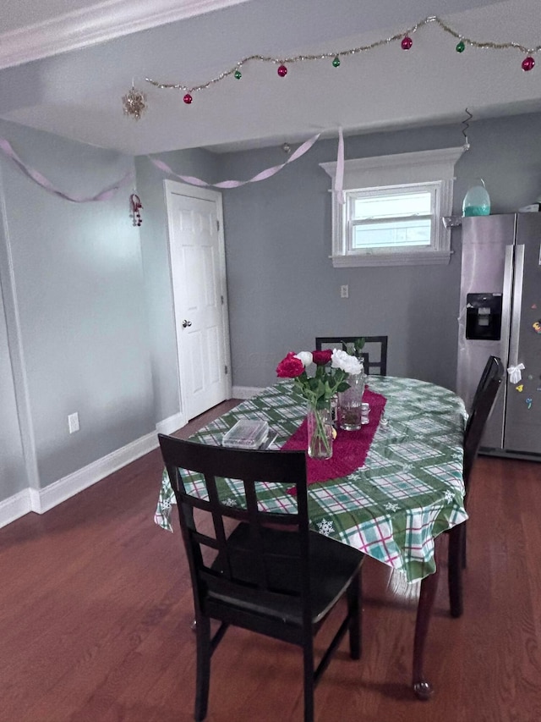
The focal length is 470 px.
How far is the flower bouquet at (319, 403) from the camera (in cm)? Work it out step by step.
Opposite edges: (321, 349), (321, 459)
Actual size ≈ 37.5 cm
Apparent size = 459 − 349 = 110 px
Distance from the camera = focal length × actual size ÷ apparent size = 470 × 37.5 ÷ 110 = 160.2 cm
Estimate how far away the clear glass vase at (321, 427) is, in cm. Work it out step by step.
Opposite edges: (326, 403), (326, 459)
Actual size ≈ 19.3 cm
Apparent size = 459 − 403 = 56 px
Distance from the camera = focal length × actual size ÷ apparent size = 470 × 19.3 ÷ 56 = 162.0 cm
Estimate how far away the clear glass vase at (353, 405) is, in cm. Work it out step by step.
Opposite edges: (353, 375), (347, 430)
Actual size ≈ 22.1 cm
Apparent size = √((353 − 347)² + (430 − 375)²) = 55 px
Distance from the camera = focal length × actual size ÷ apparent size = 470 × 22.1 ÷ 55 = 188.9 cm
